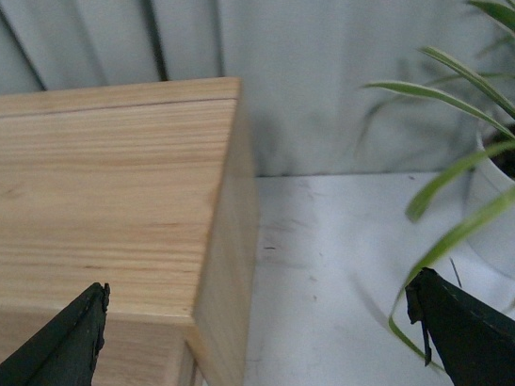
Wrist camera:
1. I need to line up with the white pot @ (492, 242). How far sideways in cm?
29.0 cm right
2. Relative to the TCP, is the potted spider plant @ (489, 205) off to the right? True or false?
true
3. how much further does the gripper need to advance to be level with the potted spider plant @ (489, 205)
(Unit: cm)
about 19.9 cm
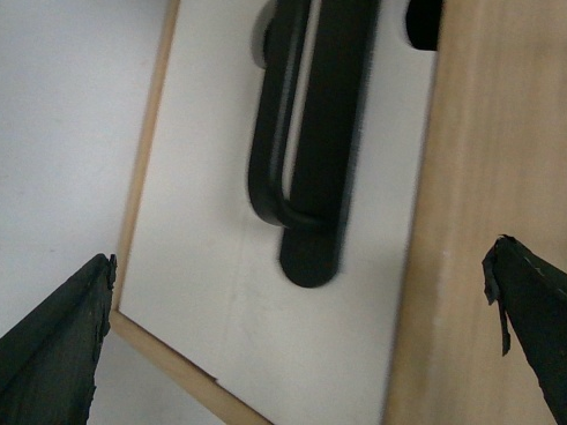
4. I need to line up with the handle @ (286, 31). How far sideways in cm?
0.7 cm right
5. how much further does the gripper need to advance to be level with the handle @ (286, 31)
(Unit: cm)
about 9.1 cm
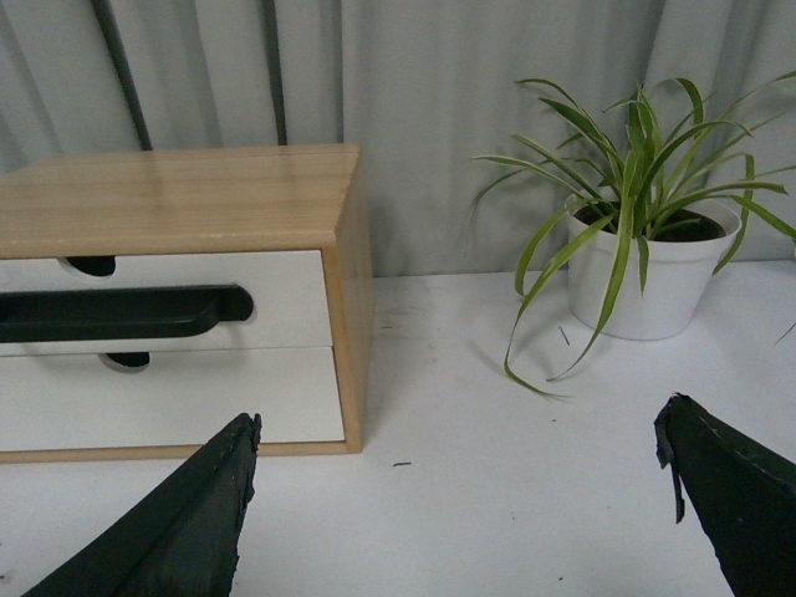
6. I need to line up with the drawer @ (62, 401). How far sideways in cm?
28.1 cm left
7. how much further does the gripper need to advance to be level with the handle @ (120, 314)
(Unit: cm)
about 20.7 cm
